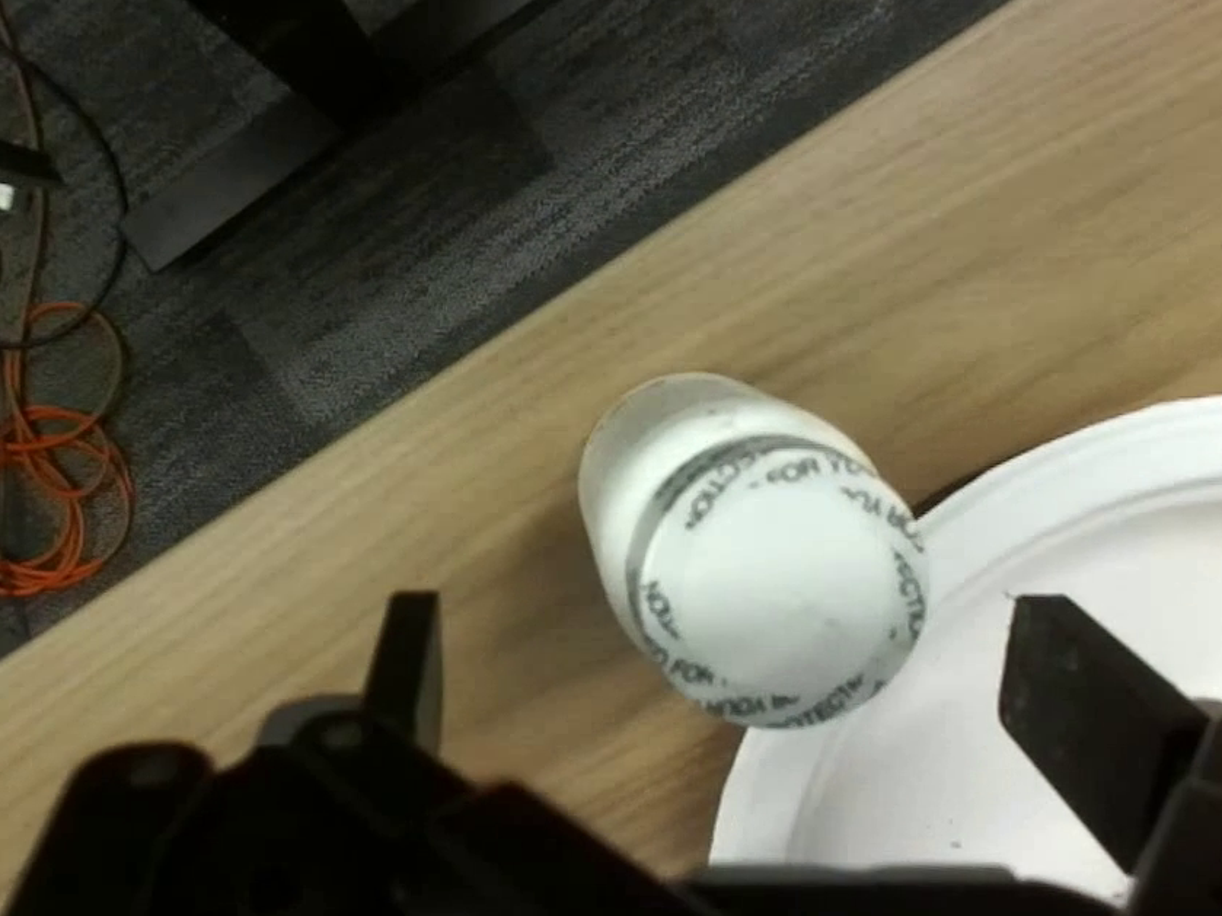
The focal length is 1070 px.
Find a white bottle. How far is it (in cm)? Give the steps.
Pixel: (750, 526)
Opposite edges: (636, 642), (861, 450)
Size in pixels = sqrt((861 - 636)^2 + (642 - 450)^2) = 296 px
Physical size: about 4.0 cm
Distance = focal length * physical size / size in pixels = 1070 * 4.0 / 296 = 14.5 cm
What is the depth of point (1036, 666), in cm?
15.2
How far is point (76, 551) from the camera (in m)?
1.334
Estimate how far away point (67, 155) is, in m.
1.242
